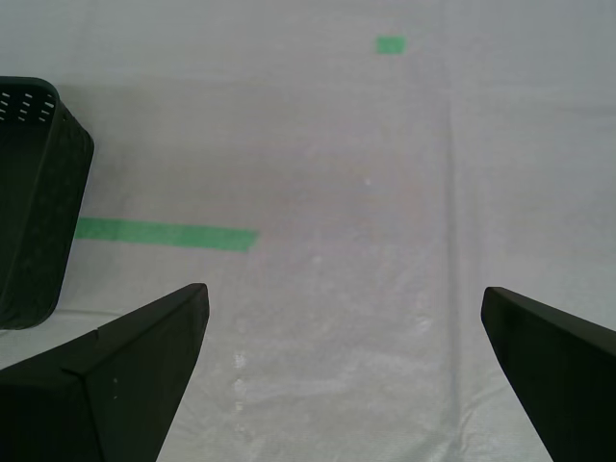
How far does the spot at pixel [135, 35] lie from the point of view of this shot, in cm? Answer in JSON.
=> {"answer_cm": 37.2}
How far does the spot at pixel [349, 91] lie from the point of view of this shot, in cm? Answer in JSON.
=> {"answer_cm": 35.2}
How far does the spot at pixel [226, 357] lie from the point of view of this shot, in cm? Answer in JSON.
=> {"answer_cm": 28.3}
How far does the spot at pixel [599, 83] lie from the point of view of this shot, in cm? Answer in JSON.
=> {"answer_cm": 35.3}
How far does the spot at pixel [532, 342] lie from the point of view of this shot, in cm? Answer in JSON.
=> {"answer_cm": 8.5}
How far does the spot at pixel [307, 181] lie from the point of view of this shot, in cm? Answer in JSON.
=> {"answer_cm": 32.6}
